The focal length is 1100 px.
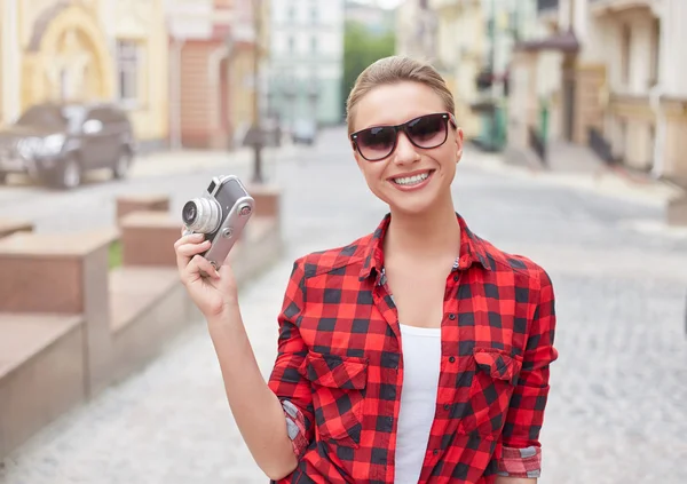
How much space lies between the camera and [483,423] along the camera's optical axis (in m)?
2.21

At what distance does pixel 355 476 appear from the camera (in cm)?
218

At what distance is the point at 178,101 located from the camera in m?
39.0

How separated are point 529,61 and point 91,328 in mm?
37125

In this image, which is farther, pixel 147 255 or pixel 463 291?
pixel 147 255

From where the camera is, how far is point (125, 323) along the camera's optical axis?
713cm

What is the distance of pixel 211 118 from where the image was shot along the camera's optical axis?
133 ft

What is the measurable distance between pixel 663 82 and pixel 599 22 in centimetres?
826

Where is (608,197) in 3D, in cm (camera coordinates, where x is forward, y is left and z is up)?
(2362, -571, 96)

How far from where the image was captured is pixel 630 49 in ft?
108

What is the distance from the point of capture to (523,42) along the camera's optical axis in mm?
37938

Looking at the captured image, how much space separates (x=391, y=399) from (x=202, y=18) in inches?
1538

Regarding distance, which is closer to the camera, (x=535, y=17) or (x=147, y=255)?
(x=147, y=255)

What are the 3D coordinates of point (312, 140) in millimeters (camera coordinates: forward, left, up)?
(52344, 1502, 4861)

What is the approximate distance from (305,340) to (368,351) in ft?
0.46

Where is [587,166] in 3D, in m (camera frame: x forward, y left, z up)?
(32.53, -7.25, 2.24)

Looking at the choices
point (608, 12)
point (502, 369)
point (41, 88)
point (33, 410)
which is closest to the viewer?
point (502, 369)

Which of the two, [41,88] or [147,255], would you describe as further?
[41,88]

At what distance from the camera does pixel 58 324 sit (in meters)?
6.07

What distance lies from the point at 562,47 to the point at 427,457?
34.4 m

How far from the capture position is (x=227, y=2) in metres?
41.5

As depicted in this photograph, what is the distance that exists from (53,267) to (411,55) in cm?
438

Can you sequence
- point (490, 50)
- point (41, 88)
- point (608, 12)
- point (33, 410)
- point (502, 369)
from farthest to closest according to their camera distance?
point (490, 50), point (608, 12), point (41, 88), point (33, 410), point (502, 369)
